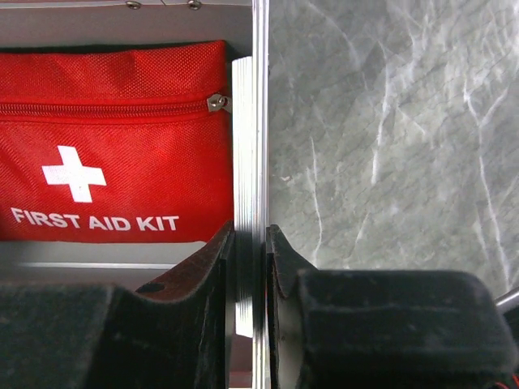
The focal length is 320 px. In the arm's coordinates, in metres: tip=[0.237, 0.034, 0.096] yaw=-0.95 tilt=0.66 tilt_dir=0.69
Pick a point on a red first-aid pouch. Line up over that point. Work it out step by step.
Red first-aid pouch: pixel (116, 138)
Where the gripper would land: (268, 187)
Offset right in the image ≈ -0.079 m
Offset up in the image ≈ 0.039 m
Image right, in the arm's axes = (cos(yaw), sin(yaw)) = (cos(-0.95), sin(-0.95)) = (0.582, -0.813)
Image up, in the arm's axes = (-sin(yaw), cos(yaw)) = (0.813, 0.582)
Move = offset right * image right + offset up * image up = -0.079 * (0.582, -0.813) + 0.039 * (0.813, 0.582) = (-0.014, 0.087) m
Goal = tip + move = (0.237, 0.034) + (-0.014, 0.087) = (0.223, 0.121) m
Length of the move = sqrt((-0.014)^2 + 0.087^2) = 0.088 m
Lined up before moving (within 0.02 m)? 0.088 >= 0.02, so no
